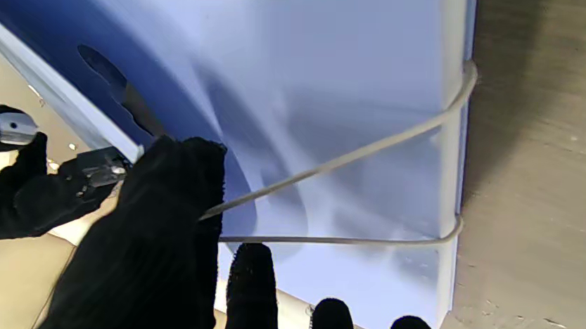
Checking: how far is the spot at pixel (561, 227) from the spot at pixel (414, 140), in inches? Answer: About 2.6 inches.
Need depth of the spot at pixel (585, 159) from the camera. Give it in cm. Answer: About 11.5 centimetres.
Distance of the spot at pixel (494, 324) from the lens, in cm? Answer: About 23.9 centimetres.
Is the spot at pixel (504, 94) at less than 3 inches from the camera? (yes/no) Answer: No.
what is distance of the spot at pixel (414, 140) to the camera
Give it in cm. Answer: About 12.2 centimetres.
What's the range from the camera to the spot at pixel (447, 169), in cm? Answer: About 12.5 centimetres.
